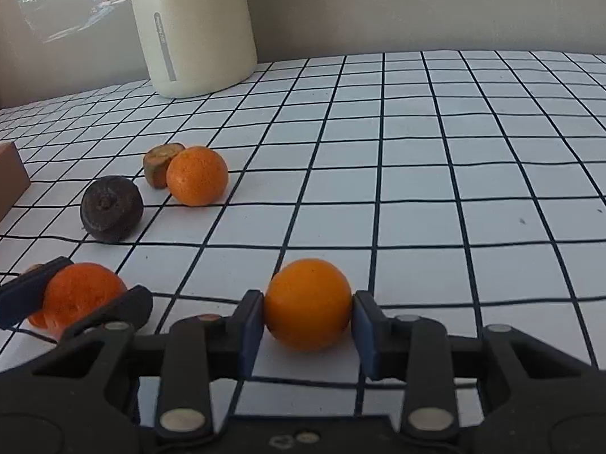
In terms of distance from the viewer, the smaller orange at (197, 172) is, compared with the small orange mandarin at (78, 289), farther.
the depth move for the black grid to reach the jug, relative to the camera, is farther
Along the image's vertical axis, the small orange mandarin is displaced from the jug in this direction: down.
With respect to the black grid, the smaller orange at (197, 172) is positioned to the left in the frame.
